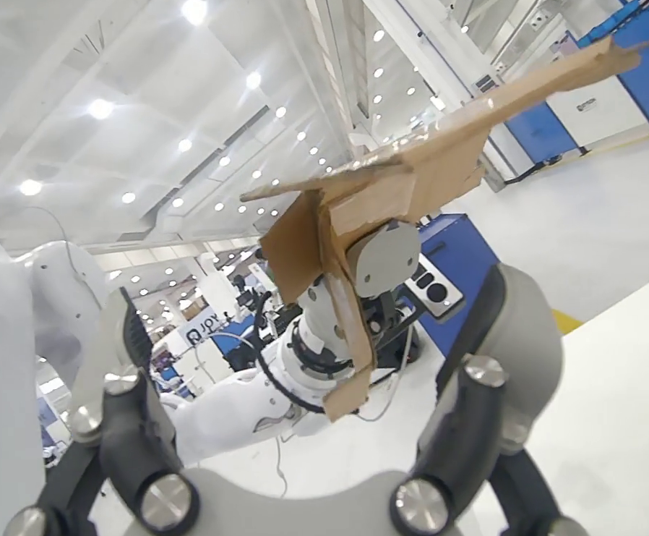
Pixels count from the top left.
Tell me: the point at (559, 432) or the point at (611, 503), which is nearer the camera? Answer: That would be the point at (611, 503).
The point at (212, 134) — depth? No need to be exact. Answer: I'd estimate 5.47 metres.
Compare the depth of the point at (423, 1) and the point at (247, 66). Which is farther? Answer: Looks like the point at (247, 66).
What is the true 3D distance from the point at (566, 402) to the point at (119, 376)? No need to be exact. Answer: 0.62 metres
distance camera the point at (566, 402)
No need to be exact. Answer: Close to 0.52 metres.
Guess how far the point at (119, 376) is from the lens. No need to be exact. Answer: Estimated at 0.08 metres.
